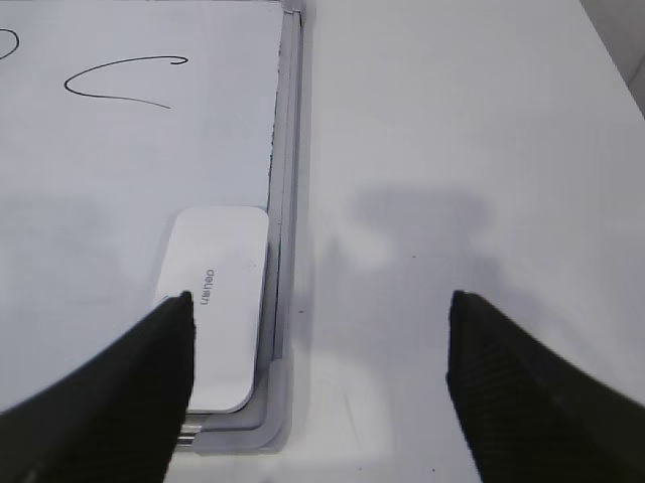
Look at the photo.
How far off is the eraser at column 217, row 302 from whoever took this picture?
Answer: That's 28.1 centimetres.
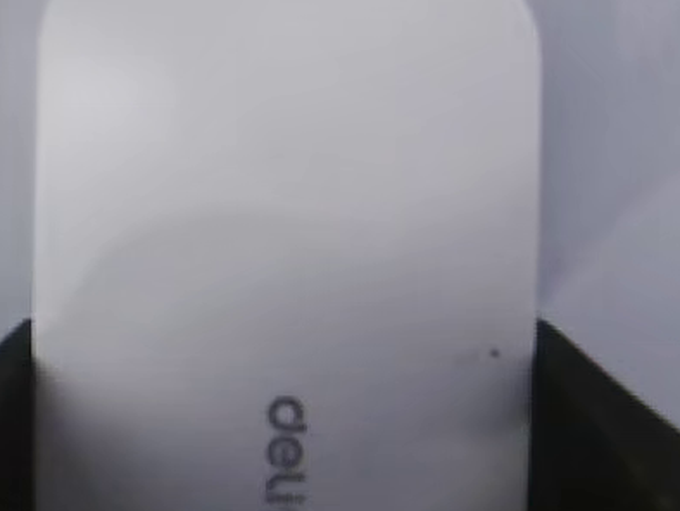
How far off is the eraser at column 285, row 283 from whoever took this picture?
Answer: That's 10.6 centimetres.
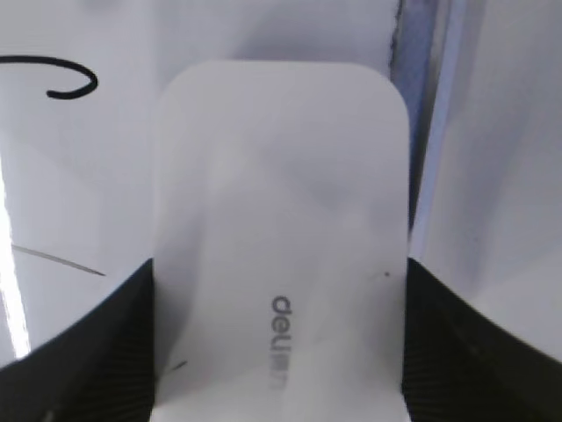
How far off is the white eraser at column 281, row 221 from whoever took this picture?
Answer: That's 10.4 centimetres.
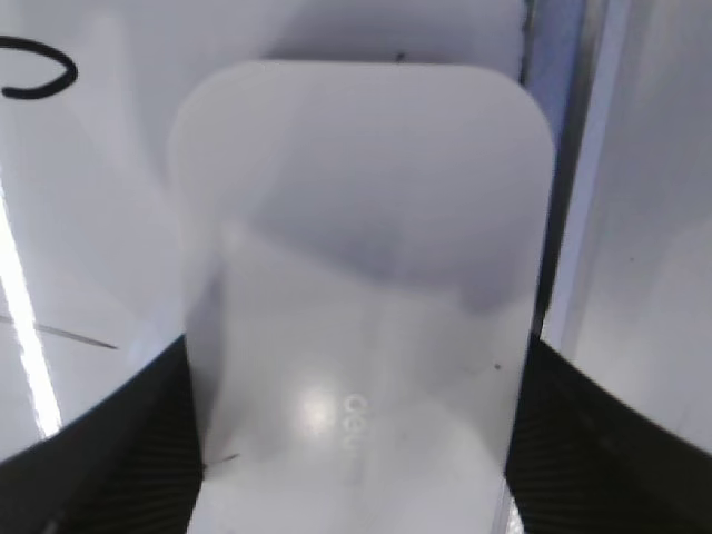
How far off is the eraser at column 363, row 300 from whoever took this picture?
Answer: That's 9.6 centimetres.
